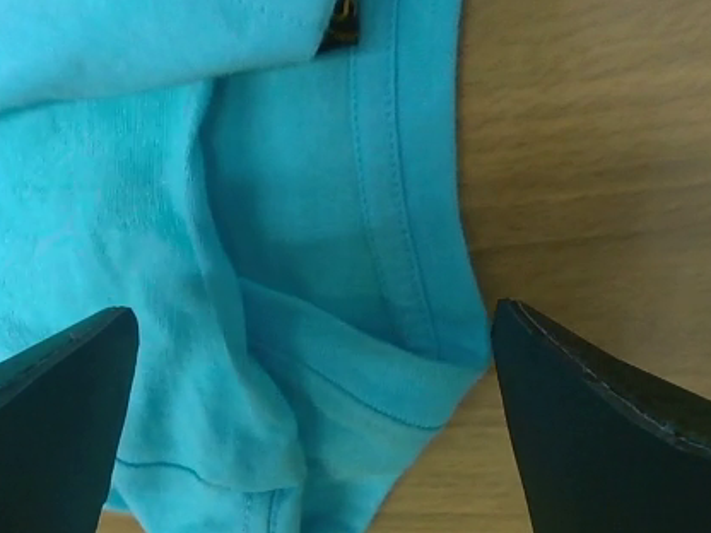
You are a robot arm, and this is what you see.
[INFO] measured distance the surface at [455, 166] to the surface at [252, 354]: 6.4 centimeters
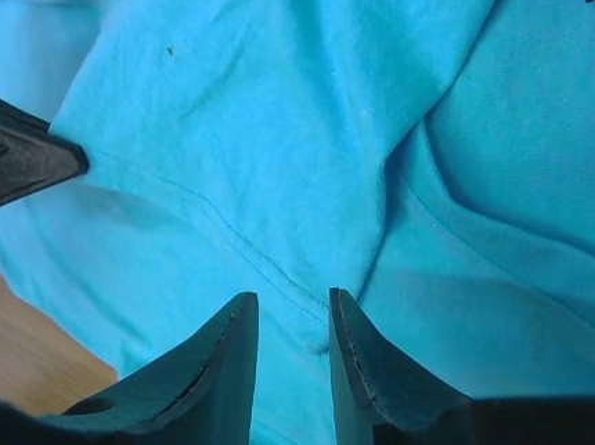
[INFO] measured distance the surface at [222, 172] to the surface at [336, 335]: 13.0 centimeters
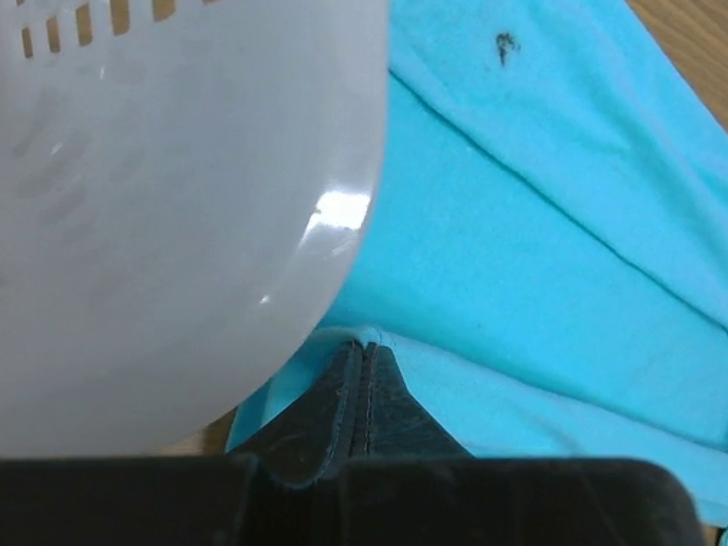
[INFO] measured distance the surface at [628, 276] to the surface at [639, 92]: 8.9 centimeters
